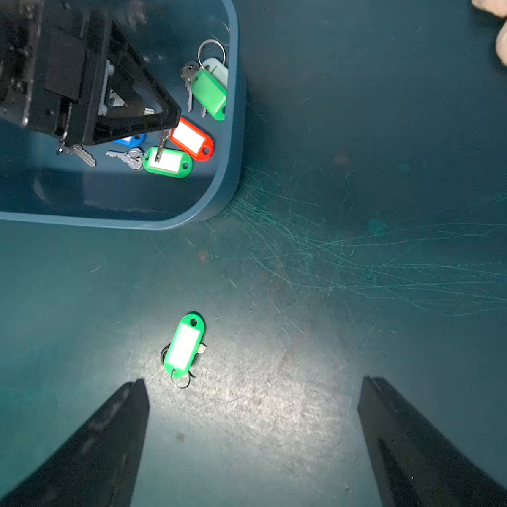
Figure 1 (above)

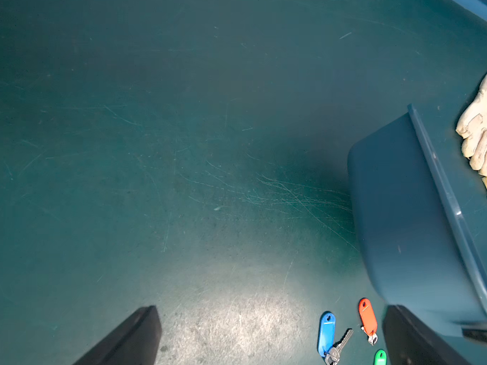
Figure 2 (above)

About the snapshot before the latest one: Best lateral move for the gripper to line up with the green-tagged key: left.
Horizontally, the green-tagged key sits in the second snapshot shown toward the right.
